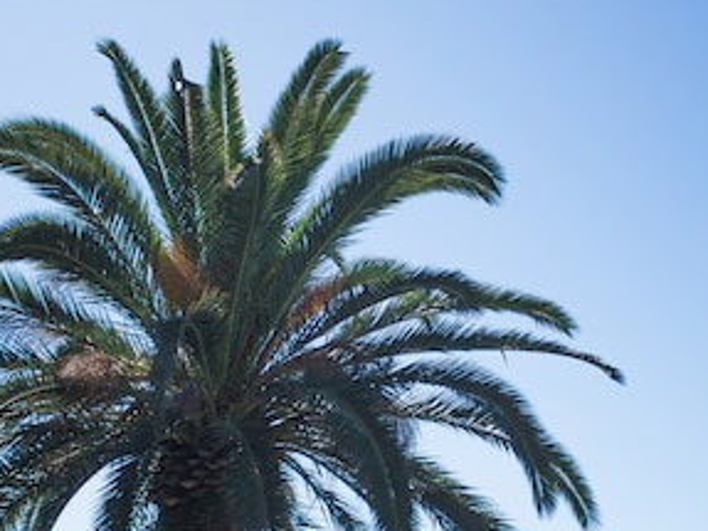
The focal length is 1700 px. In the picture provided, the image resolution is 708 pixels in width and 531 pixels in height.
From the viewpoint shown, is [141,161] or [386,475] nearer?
[386,475]

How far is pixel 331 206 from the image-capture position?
658 inches

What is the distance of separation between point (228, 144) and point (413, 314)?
117 inches

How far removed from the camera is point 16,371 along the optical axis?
57.5 ft

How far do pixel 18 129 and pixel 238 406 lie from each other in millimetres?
3522

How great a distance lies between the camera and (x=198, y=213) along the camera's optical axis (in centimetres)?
1776

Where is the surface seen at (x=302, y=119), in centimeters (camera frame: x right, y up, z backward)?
(-55, 156, -1834)

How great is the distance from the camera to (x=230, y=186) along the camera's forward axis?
1716 centimetres

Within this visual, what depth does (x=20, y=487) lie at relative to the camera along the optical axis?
690 inches

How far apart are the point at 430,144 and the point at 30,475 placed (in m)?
5.31

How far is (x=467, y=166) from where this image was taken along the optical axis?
17.1 meters

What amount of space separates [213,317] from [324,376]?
1.23 meters

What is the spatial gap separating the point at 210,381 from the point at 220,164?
2.48 meters

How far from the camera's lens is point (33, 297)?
17.1 metres

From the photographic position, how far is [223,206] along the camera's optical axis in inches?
674

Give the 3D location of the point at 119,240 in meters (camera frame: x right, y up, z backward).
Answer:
(-2.36, 0.24, -17.29)

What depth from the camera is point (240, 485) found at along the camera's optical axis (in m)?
15.9

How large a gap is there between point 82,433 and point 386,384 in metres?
3.15

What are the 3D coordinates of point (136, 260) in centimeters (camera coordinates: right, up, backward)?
(-220, 5, -1739)
